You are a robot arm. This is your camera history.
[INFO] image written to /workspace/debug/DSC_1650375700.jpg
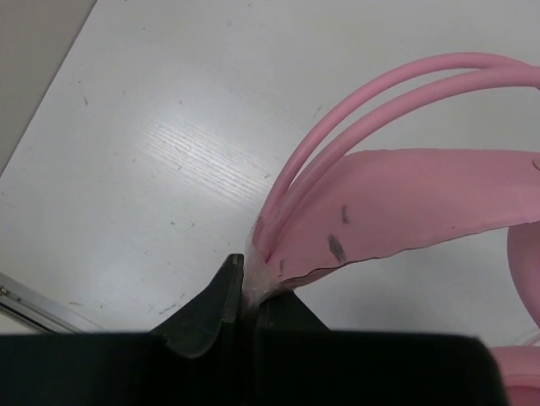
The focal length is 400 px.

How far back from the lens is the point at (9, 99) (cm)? 45.1 centimeters.
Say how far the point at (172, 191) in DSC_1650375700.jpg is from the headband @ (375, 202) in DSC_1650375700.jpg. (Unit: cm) 42.3 centimeters.
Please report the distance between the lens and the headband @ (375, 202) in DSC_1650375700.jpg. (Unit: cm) 11.1 centimeters.
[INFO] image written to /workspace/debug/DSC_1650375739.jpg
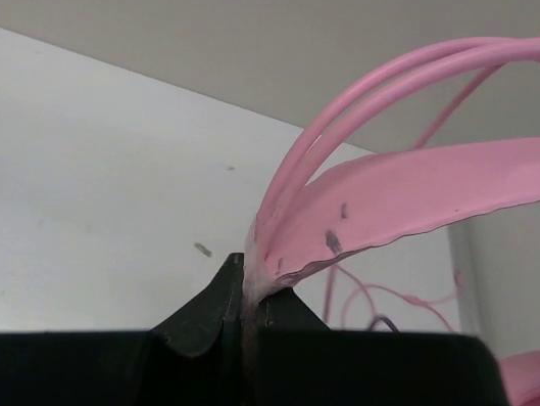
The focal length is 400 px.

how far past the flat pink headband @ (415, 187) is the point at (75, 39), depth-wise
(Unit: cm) 57.4 centimeters.
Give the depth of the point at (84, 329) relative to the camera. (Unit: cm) 53.5 centimeters.
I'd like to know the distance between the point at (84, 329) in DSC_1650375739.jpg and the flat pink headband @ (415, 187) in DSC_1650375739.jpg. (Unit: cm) 54.5 centimeters.
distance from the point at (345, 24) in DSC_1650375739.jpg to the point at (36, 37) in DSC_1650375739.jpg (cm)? 51.4 centimeters.
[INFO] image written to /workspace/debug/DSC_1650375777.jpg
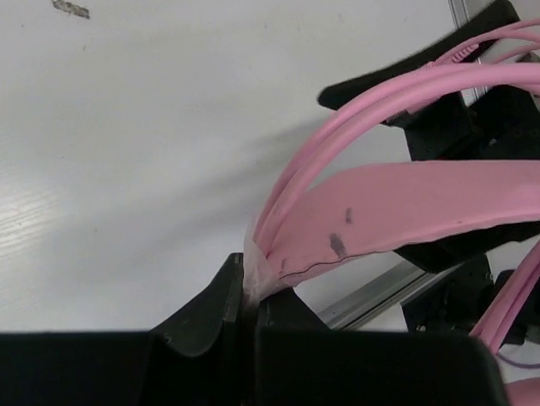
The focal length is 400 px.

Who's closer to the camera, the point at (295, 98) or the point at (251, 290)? The point at (251, 290).
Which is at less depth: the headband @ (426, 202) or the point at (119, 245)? The headband @ (426, 202).
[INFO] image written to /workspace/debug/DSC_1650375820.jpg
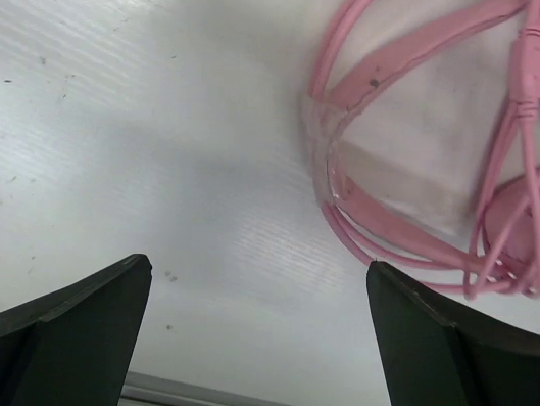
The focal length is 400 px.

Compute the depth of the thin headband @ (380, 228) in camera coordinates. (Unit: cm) 20.8 centimeters.
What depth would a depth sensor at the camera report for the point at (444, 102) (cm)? 22.9 centimeters.
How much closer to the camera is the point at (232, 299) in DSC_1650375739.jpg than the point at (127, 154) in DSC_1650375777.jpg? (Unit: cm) 28.9 centimeters.
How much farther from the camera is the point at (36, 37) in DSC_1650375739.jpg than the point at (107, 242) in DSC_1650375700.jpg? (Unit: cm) 18.3 centimeters.
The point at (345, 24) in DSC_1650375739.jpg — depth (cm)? 61.5 centimeters.
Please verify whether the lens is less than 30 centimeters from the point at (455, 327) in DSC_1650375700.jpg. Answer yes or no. No.
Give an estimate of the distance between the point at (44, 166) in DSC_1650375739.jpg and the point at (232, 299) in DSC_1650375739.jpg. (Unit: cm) 60.8 centimeters.
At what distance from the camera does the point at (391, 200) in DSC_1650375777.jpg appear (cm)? 11.2 centimeters.
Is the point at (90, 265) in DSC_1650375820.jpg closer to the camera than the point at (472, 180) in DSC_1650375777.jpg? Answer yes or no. No.
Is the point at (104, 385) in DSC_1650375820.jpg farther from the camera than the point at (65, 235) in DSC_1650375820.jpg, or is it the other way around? The point at (65, 235) in DSC_1650375820.jpg.
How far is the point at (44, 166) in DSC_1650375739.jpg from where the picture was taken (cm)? 60.4 centimeters.
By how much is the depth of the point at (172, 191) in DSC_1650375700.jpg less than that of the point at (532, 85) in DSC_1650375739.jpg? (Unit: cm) 19.3 centimeters.
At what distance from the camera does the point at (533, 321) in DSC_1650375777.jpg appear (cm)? 44.6 centimeters.
